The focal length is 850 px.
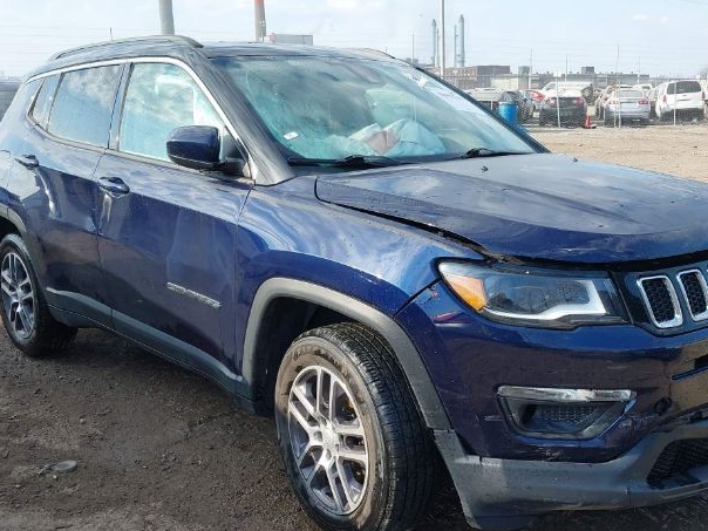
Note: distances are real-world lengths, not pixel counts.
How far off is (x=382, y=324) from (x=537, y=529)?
44.2 inches

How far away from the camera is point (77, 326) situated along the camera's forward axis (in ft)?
15.5

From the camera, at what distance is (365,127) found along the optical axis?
372 cm

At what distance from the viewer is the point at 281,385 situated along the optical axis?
3.18 metres

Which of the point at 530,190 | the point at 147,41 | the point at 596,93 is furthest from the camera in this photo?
the point at 596,93

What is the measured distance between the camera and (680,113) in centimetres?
3349

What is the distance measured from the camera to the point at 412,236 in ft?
8.80

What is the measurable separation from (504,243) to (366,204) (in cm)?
58

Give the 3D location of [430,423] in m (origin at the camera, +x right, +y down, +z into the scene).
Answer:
(0.24, 0.50, 2.64)

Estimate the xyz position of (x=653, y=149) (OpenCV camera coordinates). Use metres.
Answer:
(7.10, -2.75, 19.91)

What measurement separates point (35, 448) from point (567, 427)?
2662 mm

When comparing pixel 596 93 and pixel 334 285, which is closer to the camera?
pixel 334 285

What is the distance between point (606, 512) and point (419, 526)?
77 centimetres

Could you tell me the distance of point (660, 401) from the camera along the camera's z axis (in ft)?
8.04

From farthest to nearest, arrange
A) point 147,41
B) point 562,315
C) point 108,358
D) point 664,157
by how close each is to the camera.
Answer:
1. point 664,157
2. point 108,358
3. point 147,41
4. point 562,315

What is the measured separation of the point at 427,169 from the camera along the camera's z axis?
3.37 meters

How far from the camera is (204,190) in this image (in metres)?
3.51

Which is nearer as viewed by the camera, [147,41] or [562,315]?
[562,315]

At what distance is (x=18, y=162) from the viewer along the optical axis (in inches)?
198

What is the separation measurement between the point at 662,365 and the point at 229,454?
2152mm

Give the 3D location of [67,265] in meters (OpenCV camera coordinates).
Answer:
(-1.50, 0.00, 4.52)

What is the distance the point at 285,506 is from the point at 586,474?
1388mm
